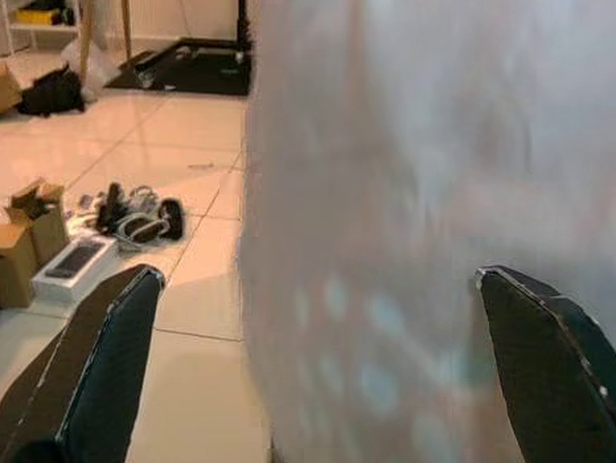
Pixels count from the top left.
pixel (432, 388) depth estimate: 13.8 cm
pixel (590, 212) distance from viewpoint: 10.4 cm
pixel (33, 241) vs pixel (395, 343) depth delta: 94.0 cm
pixel (156, 277) camera range: 13.0 cm
camera-nearest of pixel (46, 226) and pixel (537, 307): pixel (537, 307)
pixel (432, 388) to pixel (395, 343) straight line: 1.5 cm
est. distance pixel (46, 226) to pixel (33, 241): 4.1 cm
